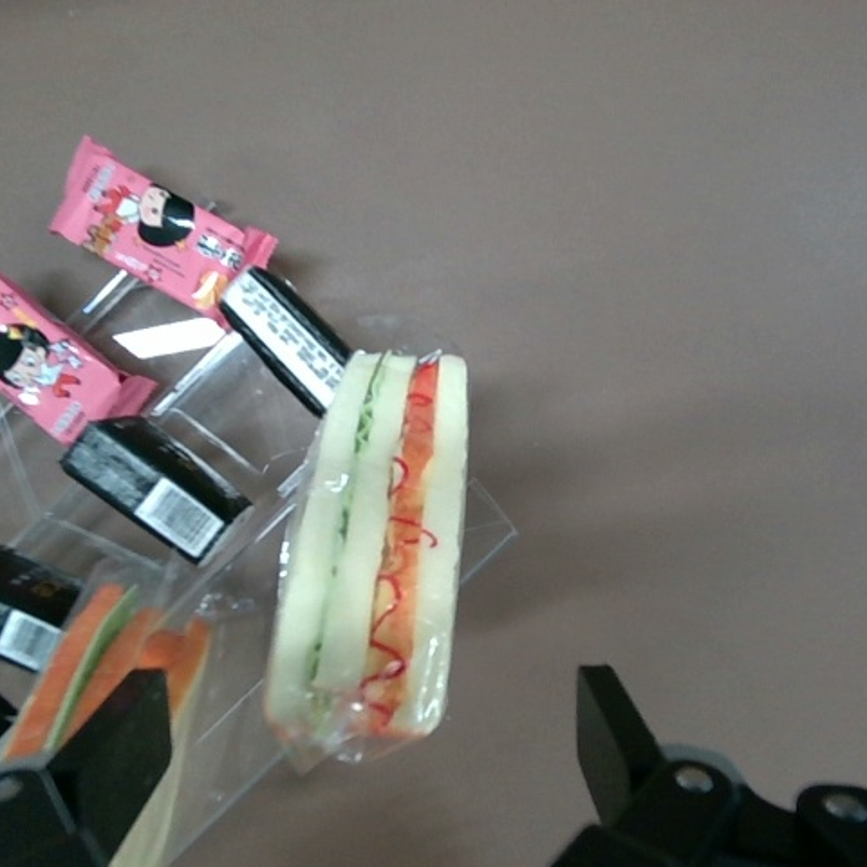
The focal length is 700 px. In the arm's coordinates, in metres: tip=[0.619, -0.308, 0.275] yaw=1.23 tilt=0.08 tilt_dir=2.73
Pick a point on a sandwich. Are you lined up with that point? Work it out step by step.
Sandwich: pixel (371, 542)
Where the gripper would land: (390, 607)
Offset right in the image: about -0.007 m
Offset up in the image: about 0.016 m
Image right, in the arm's axes = (cos(yaw), sin(yaw)) = (cos(1.23), sin(1.23)) = (0.334, 0.942)
Image up, in the arm's axes = (-sin(yaw), cos(yaw)) = (-0.942, 0.334)
Move = offset right * image right + offset up * image up = -0.007 * (0.334, 0.942) + 0.016 * (-0.942, 0.334) = (-0.017, -0.001) m
New position = tip + move = (0.619, -0.308) + (-0.017, -0.001) = (0.602, -0.309) m
Length of the move = sqrt((-0.017)^2 + (-0.001)^2) = 0.017 m
Lined up (within 0.02 m)? 0.017 < 0.02, so yes
